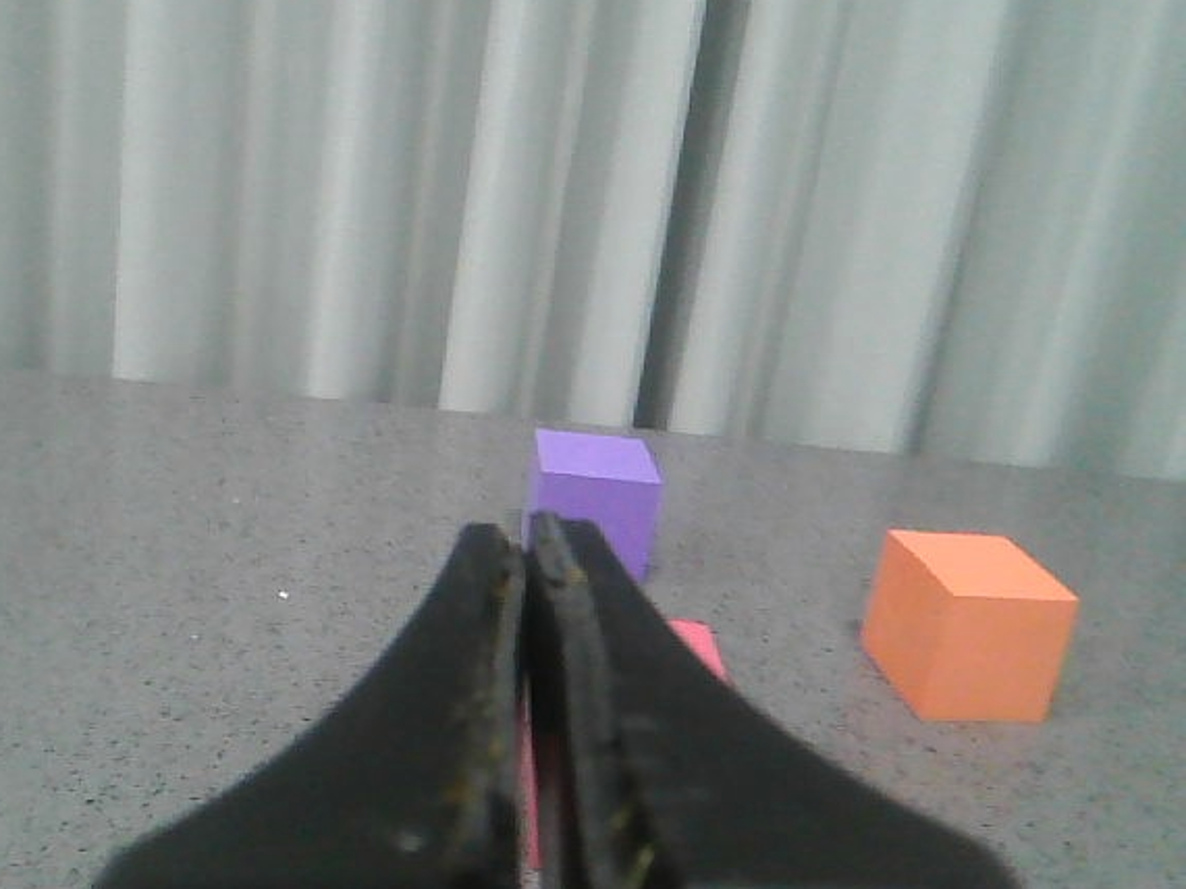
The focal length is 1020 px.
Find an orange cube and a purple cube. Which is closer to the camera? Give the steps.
Orange cube: pixel (966, 626), depth ≈ 43.1 cm
Purple cube: pixel (593, 476), depth ≈ 50.3 cm
Depths: 43.1 < 50.3
Answer: orange cube
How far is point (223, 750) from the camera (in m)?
0.368
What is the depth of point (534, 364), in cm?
77.5
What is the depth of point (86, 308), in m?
0.744
